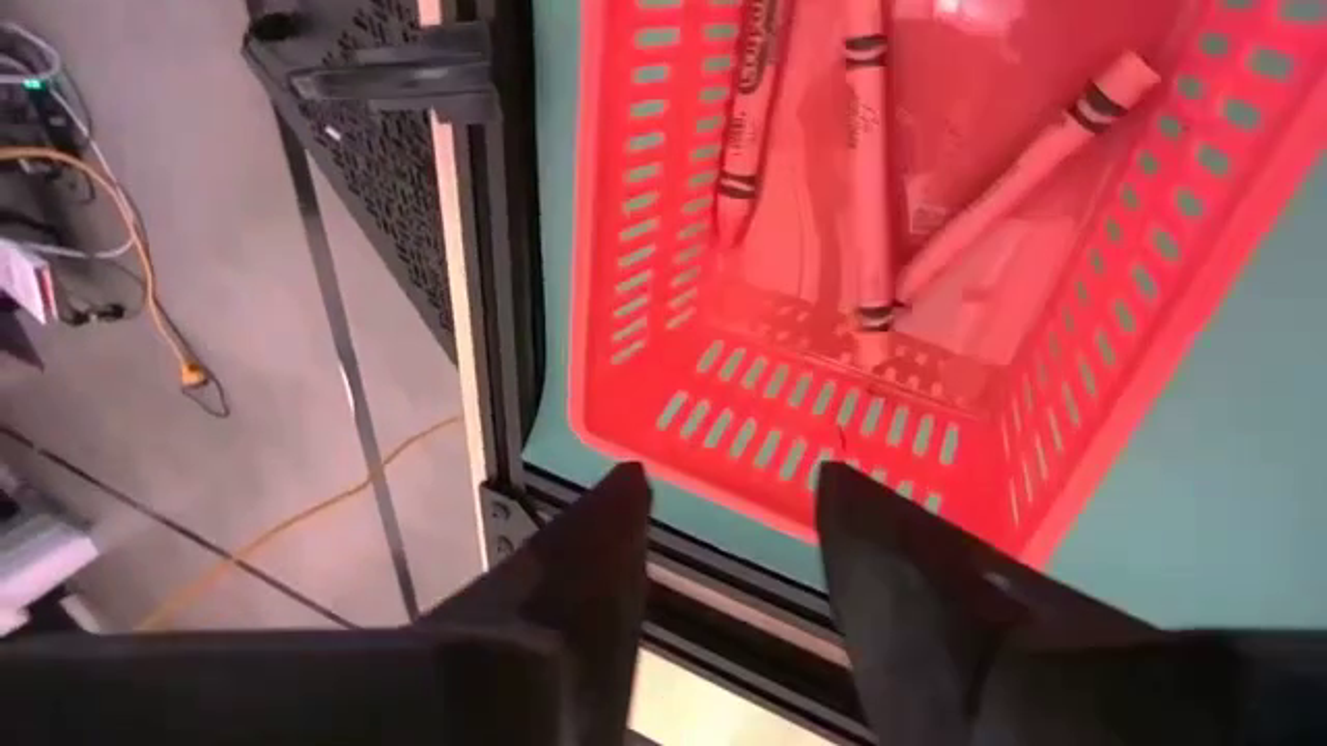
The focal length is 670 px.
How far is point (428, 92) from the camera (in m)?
0.201
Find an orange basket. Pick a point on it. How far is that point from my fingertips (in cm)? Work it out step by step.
Where the fingertips would meet: pixel (731, 496), depth ≈ 11.0 cm
Orange basket: pixel (685, 311), depth ≈ 20.5 cm
Ahead = object depth - fingertip depth = 20.5 - 11.0 = 9.5 cm
Right of the fingertips ≈ -0.5 cm
Down from the fingertips ≈ -3.9 cm
Straight-line distance = sqrt(ahead^2 + right^2 + down^2) = sqrt(9.5^2 + (-0.5)^2 + (-3.9)^2) = 10.3 cm
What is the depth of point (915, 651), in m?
0.075
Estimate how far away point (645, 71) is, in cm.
14.4
